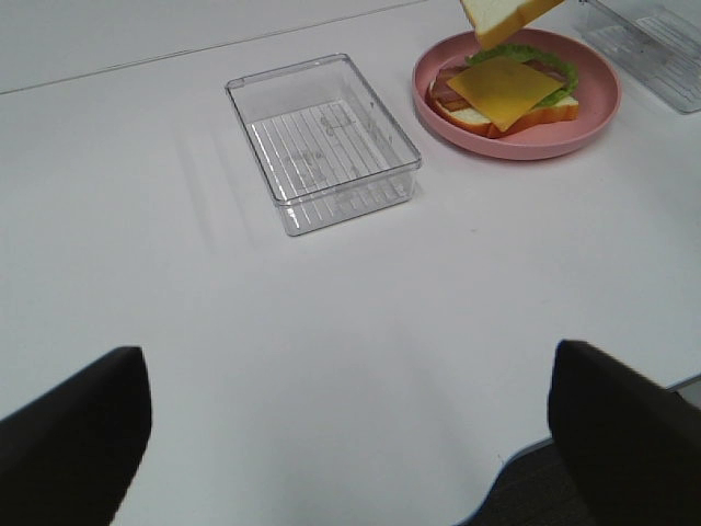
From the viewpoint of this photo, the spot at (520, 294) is 42.8 cm away.
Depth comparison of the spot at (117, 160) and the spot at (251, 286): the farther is the spot at (117, 160).
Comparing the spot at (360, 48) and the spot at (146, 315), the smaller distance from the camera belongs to the spot at (146, 315).
